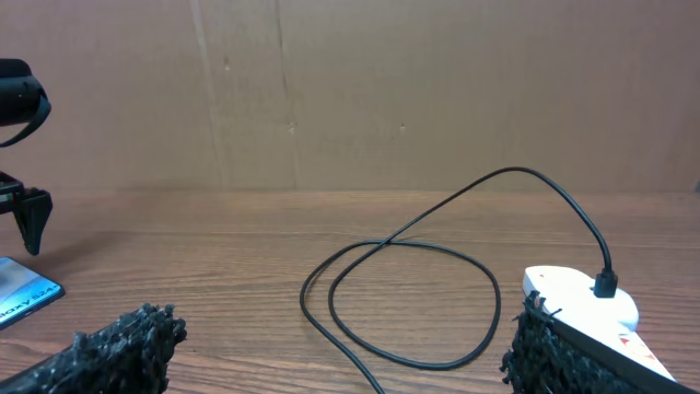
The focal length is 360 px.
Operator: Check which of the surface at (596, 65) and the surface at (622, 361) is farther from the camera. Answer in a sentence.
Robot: Depth comparison of the surface at (596, 65) and the surface at (622, 361): the farther is the surface at (596, 65).
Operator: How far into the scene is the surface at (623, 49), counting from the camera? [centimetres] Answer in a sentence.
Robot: Seen from the camera, the surface at (623, 49) lies at a depth of 50.5 cm.
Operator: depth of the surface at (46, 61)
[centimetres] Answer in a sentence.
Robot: Along the camera's viewing axis, the surface at (46, 61) is 63.2 cm out.
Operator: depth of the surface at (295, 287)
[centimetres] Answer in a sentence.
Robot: The z-distance from the camera to the surface at (295, 287) is 40.5 cm.
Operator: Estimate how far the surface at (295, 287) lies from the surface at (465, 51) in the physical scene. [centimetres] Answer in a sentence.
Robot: A string stretched from the surface at (465, 51) to the surface at (295, 287) would measure 42.0 cm.
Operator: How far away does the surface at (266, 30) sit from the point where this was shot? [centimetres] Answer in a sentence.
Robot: From the lens, the surface at (266, 30) is about 56.3 cm away.
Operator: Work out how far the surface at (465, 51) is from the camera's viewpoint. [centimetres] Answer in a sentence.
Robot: The surface at (465, 51) is at a depth of 53.4 cm.
